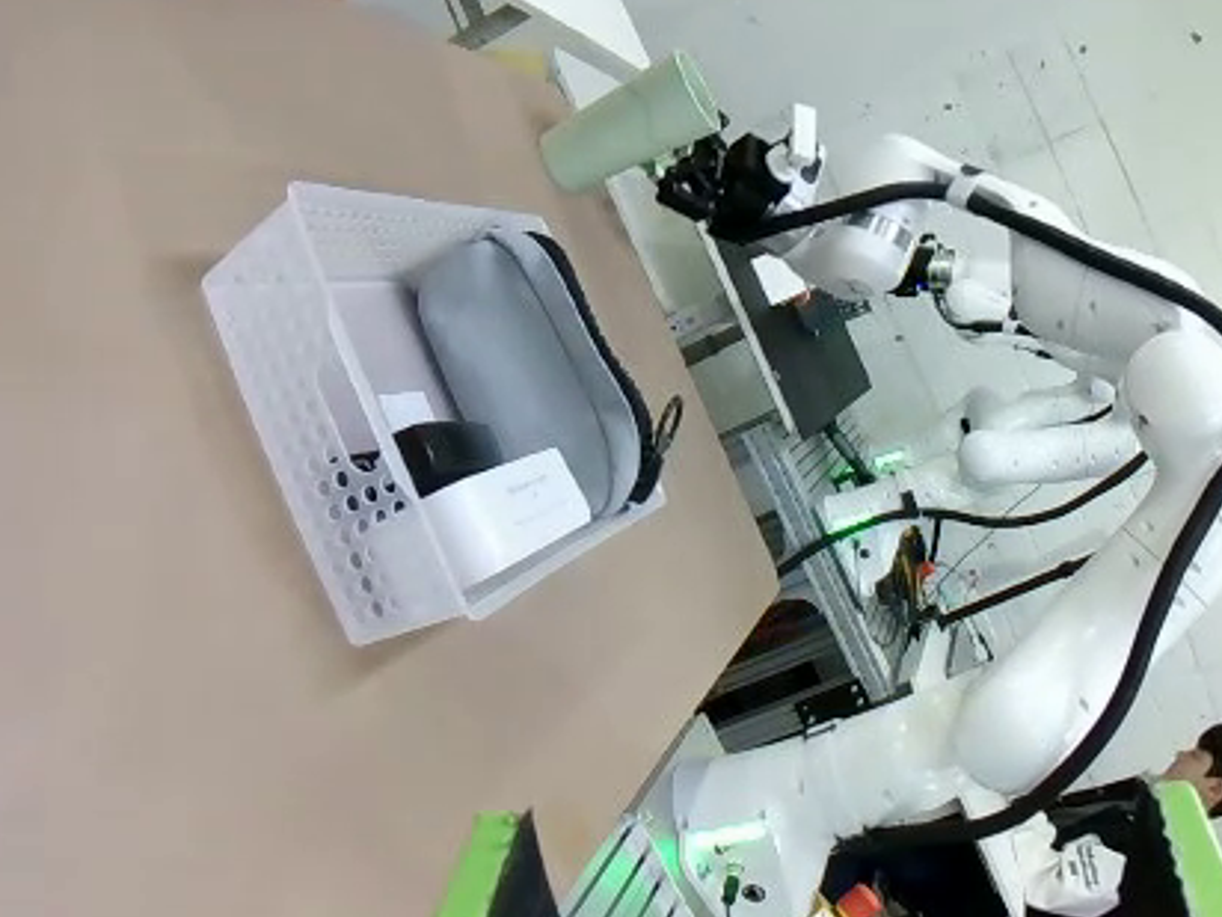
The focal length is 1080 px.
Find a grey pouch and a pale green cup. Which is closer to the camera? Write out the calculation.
Grey pouch: pixel (529, 366), depth ~ 64.1 cm
Pale green cup: pixel (659, 108), depth ~ 95.4 cm
Depths: 64.1 < 95.4
Answer: grey pouch
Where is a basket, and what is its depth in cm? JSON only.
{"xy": [312, 301], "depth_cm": 44.0}
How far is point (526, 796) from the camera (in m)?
0.56
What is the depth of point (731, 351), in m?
2.28
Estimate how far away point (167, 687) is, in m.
0.37
